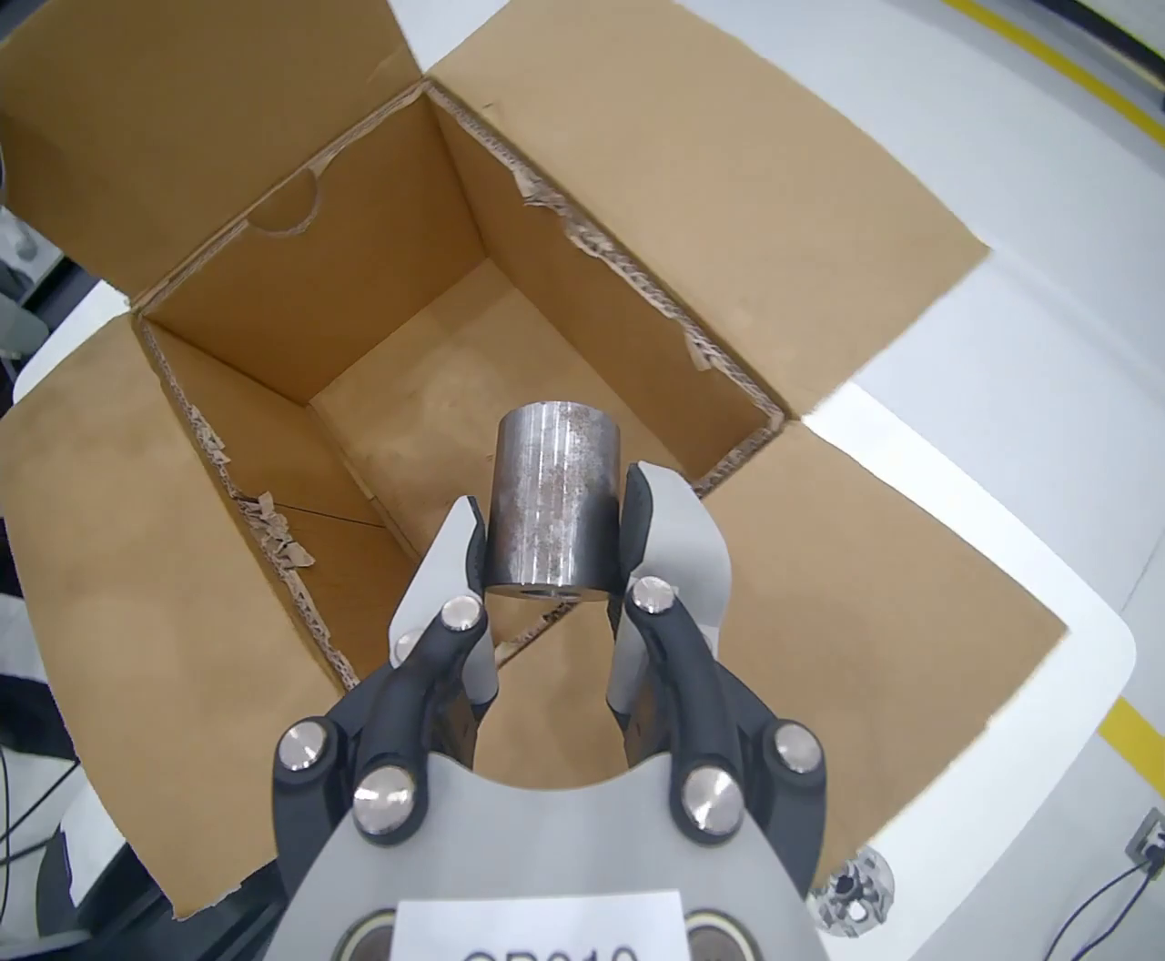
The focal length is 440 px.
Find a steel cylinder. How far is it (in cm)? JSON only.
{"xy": [558, 454], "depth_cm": 11.2}
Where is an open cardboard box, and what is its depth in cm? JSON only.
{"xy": [362, 228], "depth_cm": 29.6}
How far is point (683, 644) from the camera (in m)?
0.082
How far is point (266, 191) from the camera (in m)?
0.247
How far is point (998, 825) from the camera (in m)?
0.283
